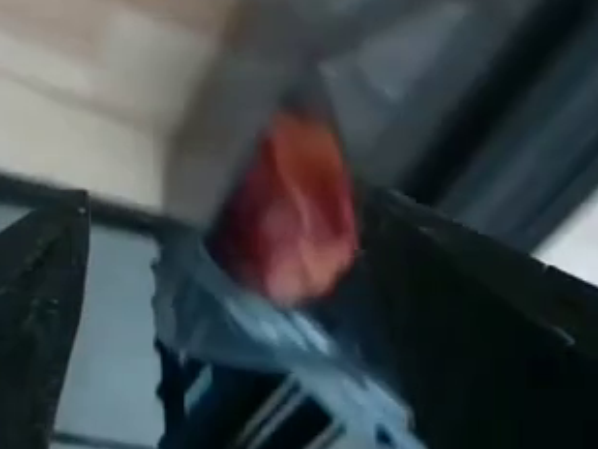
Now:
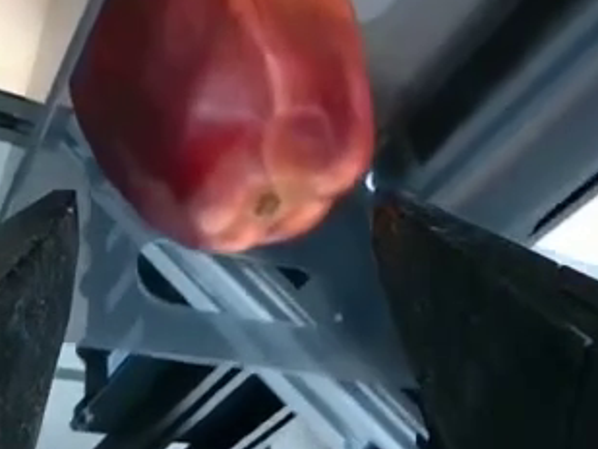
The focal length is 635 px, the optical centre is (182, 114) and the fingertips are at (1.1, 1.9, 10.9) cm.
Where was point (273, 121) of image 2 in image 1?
[305, 231]
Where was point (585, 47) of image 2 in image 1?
[500, 170]
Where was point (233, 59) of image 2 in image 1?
[282, 199]
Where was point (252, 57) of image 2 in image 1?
[291, 198]
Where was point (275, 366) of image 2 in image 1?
[321, 378]
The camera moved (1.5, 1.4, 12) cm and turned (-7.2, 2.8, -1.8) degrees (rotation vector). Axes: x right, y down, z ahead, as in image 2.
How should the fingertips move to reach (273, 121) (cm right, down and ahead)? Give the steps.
Same point in image 1: (305, 231)
Lens distortion: small
Corrected for the turn = (305, 231) rotated by (7.2, -2.8, 1.8) degrees = (269, 153)
Parallax in y = 153 - 121 = 32 px
Pixels from centre = 153 - 114 = 39 px
Depth = (focal length * move down - pixels from centre * move ahead) / parallax = (635 * 1.4 - 39 * 12) / 32 = (889 - 468) / 32 = 421 / 32 = 13.2 cm
Right of the camera = (x - centre x) * depth / focal length = (273 - 182) * 13.2 / 635 = 1.9 cm
Down from the camera = (y - centre y) * depth / focal length = (121 - 114) * 13.2 / 635 = 0.1 cm
Offset = (right, down, depth) - fingertips = (1.9, 0.1, 13.2) - (1.1, 1.9, 10.9) = (0.8, -1.8, 2.3) cm
Between the fingers? no
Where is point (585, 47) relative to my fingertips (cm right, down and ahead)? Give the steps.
Same point in image 1: (500, 170)
Lens distortion: small
Corrected for the turn = (500, 170) rotated by (7.2, -2.8, 1.8) degrees = (460, 99)
Parallax in x = 460 - 585 = -125 px
Pixels from centre = 460 - 182 = 278 px
Depth = (focal length * move right - pixels from centre * move ahead) / parallax = (635 * 1.5 - 278 * 12) / (-125) = (952.5 - 3336) / (-125) = -2383.5 / (-125) = 19.1 cm
Right of the camera ~ 12.3 cm
Down from the camera ~ -2.0 cm
Offset = (right, down, depth) - fingertips = (12.3, -2.0, 19.1) - (1.1, 1.9, 10.9) = (11.2, -3.9, 8.2) cm
Between the fingers? no
